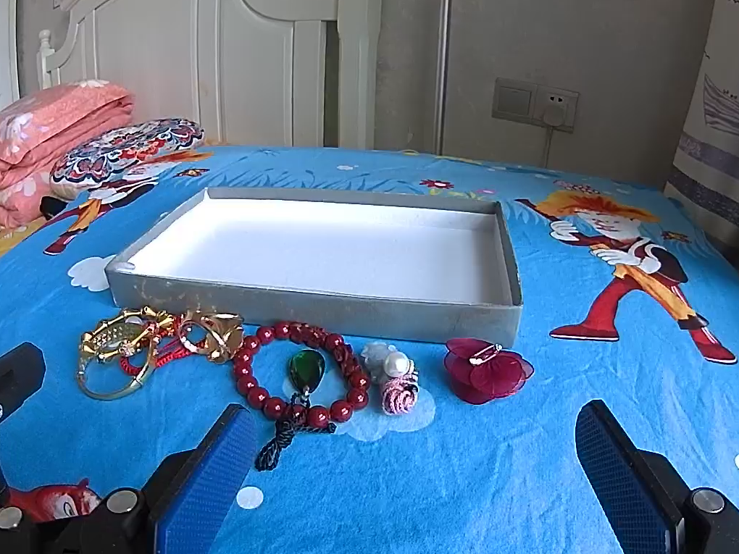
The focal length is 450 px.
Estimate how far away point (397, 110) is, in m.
0.958
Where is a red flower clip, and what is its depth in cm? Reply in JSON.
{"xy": [484, 371], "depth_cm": 23.3}
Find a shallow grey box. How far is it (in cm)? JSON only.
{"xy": [395, 266], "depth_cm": 35.3}
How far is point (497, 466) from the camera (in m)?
0.203
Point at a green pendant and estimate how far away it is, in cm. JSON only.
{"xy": [306, 368], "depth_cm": 24.9}
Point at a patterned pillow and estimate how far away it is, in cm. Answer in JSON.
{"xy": [130, 145], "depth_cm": 74.5}
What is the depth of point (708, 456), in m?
0.200
